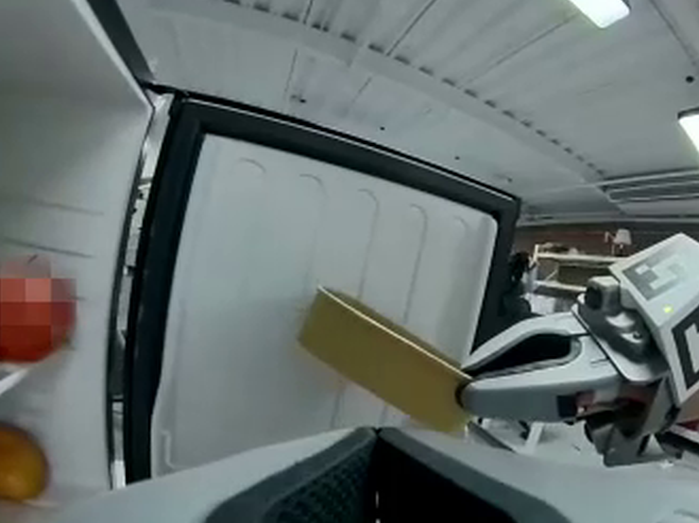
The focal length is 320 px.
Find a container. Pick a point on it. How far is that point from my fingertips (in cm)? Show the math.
Where the fingertips would meet: pixel (397, 421), depth ≈ 11.0 cm
Container: pixel (381, 360), depth ≈ 21.8 cm
Ahead = object depth − fingertip depth = 21.8 − 11.0 = 10.8 cm
Right of the fingertips ≈ -0.4 cm
Down from the fingertips ≈ 0.7 cm
Distance = √(ahead² + right² + down²) = √(10.8² + (-0.4)² + 0.7²) = 10.8 cm
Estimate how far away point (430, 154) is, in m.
4.205
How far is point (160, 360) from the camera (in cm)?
26.8
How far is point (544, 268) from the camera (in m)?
4.336
